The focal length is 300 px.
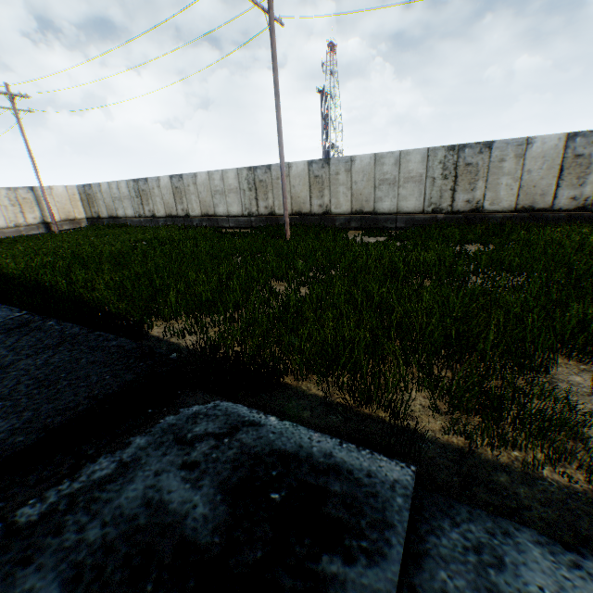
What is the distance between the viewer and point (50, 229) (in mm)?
25312

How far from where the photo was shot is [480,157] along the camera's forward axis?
1282 cm

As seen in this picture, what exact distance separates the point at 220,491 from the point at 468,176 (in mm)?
15345

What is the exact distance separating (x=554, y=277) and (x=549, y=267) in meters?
0.71

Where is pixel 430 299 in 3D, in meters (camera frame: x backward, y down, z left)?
(-5.80, 0.06, -2.62)

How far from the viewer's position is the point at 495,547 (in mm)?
2129

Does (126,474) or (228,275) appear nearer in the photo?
(126,474)

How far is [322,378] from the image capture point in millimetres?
4105

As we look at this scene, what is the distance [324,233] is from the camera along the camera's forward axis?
13570 millimetres

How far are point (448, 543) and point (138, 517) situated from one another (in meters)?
2.21

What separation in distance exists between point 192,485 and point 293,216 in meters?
16.7

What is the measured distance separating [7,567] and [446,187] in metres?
16.2

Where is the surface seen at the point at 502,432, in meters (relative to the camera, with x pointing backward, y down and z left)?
(-3.04, 1.39, -2.12)

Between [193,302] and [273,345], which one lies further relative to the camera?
[193,302]

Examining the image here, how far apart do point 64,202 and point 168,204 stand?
11406 millimetres

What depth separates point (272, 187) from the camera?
58.6 feet

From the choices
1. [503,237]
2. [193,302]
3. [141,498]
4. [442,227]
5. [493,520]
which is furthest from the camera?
[442,227]

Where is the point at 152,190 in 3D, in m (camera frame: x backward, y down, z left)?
(-22.56, -8.07, 10.96)

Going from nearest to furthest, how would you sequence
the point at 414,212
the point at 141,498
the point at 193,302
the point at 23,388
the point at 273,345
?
the point at 141,498 < the point at 23,388 < the point at 273,345 < the point at 193,302 < the point at 414,212

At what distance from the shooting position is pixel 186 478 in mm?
2432

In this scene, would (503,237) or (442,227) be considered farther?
(442,227)

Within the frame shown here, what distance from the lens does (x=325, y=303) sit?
20.3 feet

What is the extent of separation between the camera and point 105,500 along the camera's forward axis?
219cm
